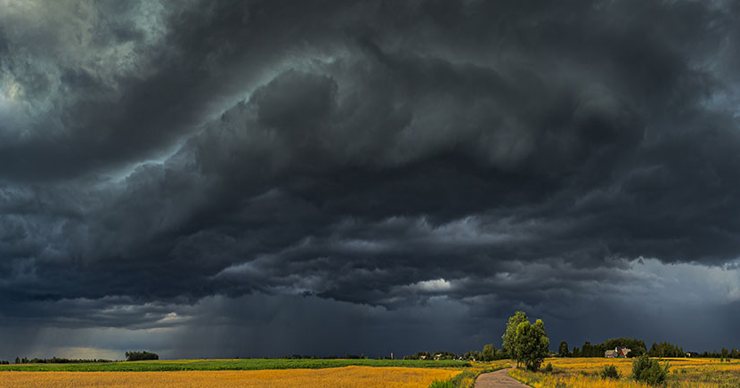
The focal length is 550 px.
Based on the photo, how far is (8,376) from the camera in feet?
215

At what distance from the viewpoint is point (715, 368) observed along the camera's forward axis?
7066cm

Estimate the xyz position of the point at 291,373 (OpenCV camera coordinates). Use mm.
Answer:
(-11036, 25081, 76154)

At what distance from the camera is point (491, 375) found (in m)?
72.1

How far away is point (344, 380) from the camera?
53132mm

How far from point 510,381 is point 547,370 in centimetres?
1996

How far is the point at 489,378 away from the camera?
6241cm

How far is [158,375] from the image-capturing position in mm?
72258

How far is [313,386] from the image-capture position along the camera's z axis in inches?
1729

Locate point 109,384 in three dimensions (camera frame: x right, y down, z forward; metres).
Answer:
(-23.76, 17.47, 49.01)

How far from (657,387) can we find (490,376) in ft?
112

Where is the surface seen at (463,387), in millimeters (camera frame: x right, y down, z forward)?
(6658, 14087, 40339)

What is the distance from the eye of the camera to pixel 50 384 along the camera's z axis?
48467mm

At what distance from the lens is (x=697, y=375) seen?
5704 centimetres
